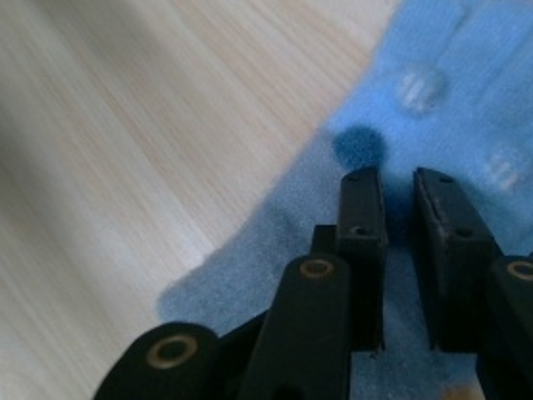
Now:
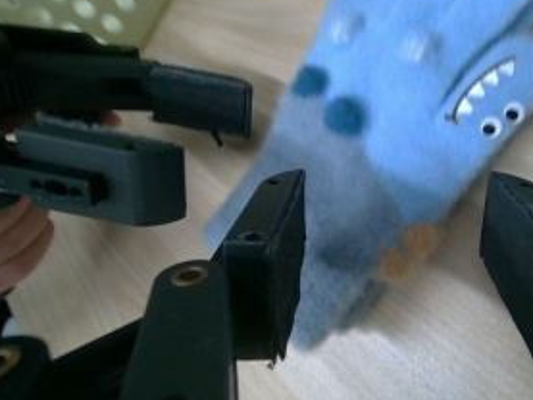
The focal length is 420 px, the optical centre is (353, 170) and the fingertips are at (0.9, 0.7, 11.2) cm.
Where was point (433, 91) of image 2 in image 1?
[508, 228]
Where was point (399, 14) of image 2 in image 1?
[492, 103]
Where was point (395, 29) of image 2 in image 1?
[484, 123]
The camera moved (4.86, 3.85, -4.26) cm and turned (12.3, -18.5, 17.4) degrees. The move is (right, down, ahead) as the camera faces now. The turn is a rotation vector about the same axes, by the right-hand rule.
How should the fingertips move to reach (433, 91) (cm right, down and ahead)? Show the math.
In image 1: (508, 228)
Lens distortion: small
Without the rotation = (508, 228) rotated by (-12.3, 18.5, -17.4) degrees = (732, 259)
Disparity in x = 732 - 433 = 299 px
Pixels from centre = 732 - 353 = 379 px
Depth = (focal length * move right - pixels from centre * move ahead) / disparity = (420 * 4.86 - 379 * (-4.26)) / 299 = (2041.2 - (-1614.54)) / 299 = 3655.74 / 299 = 12.2 cm
Right of the camera = (x - centre x) * depth / focal length = (433 - 353) * 12.2 / 420 = 2.3 cm
Down from the camera = (y - centre y) * depth / focal length = (91 - 170) * 12.2 / 420 = -2.3 cm
Offset = (right, down, depth) - fingertips = (2.3, -2.3, 12.2) - (0.9, 0.7, 11.2) = (1.4, -3.0, 1.0) cm
Would closing now pinch that exact spot? no
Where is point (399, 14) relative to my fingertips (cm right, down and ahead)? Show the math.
In image 1: (492, 103)
Lens distortion: small
Without the rotation = (492, 103) rotated by (-12.3, 18.5, -17.4) degrees = (641, 123)
Disparity in x = 641 - 399 = 242 px
Pixels from centre = 641 - 353 = 288 px
Depth = (focal length * move right - pixels from centre * move ahead) / disparity = (420 * 4.86 - 288 * (-4.26)) / 242 = (2041.2 - (-1226.88)) / 242 = 3268.08 / 242 = 13.5 cm
Right of the camera = (x - centre x) * depth / focal length = (399 - 353) * 13.5 / 420 = 1.5 cm
Down from the camera = (y - centre y) * depth / focal length = (14 - 170) * 13.5 / 420 = -5.0 cm
Offset = (right, down, depth) - fingertips = (1.5, -5.0, 13.5) - (0.9, 0.7, 11.2) = (0.6, -5.7, 2.3) cm
Would closing now pinch that exact spot? no
